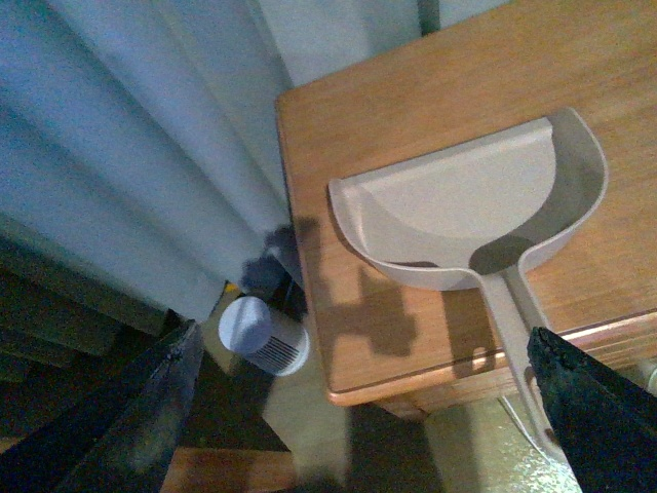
[request] Can you tell how far the dustpan at (462,205) is from the camera in millimetres? Roughly is fine.
[reply] 393 millimetres
[request] Can you tell how far pixel (304,158) is from the camera in millimetres? Roughly is fine.
[reply] 483 millimetres
[request] Can you tell how far pixel (499,347) is from the camera in millimetres? Roughly is fine.
[reply] 322 millimetres
[request] Can you tell how far pixel (514,459) is from the camera in millimetres? Roughly is fine.
[reply] 686 millimetres
[request] Can you tell how far pixel (410,179) is from the camera in millimetres? Roughly is fine.
[reply] 423 millimetres
[request] Can you tell how far pixel (354,345) is from the camera in millimetres? Roughly is fine.
[reply] 358 millimetres
